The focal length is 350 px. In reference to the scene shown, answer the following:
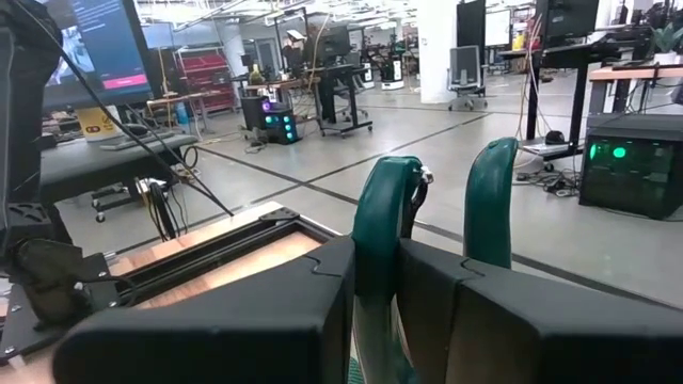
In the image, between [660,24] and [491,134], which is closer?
[660,24]

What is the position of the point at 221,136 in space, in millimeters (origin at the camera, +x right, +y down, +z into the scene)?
(-1854, -893, 5334)

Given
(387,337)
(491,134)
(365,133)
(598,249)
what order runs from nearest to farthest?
(387,337)
(598,249)
(491,134)
(365,133)

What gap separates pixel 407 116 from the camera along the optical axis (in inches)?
206.85

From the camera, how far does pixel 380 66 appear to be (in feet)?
17.49

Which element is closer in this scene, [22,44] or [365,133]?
[22,44]

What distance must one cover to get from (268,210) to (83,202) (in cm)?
379.0

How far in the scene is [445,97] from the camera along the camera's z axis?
523.0 cm

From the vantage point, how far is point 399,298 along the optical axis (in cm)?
8.6

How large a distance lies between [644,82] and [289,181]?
116.07 inches

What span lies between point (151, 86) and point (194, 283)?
0.43 m

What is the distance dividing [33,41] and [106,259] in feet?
1.21

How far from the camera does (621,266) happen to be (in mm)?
1717

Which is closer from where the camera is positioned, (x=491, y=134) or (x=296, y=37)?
(x=491, y=134)

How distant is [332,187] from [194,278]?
2.74m

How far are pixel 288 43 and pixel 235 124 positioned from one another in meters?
1.58

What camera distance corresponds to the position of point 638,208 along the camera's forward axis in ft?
6.93

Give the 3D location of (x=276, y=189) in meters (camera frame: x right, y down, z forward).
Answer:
(-0.631, -0.043, 3.393)

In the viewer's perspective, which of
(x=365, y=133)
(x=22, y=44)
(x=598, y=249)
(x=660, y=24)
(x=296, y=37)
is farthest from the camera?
(x=365, y=133)

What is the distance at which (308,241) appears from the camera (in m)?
0.62

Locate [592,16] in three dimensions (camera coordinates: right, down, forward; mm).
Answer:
(1783, -1258, 2423)

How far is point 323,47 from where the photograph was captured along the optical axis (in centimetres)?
449.3

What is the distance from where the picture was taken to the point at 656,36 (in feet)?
6.87
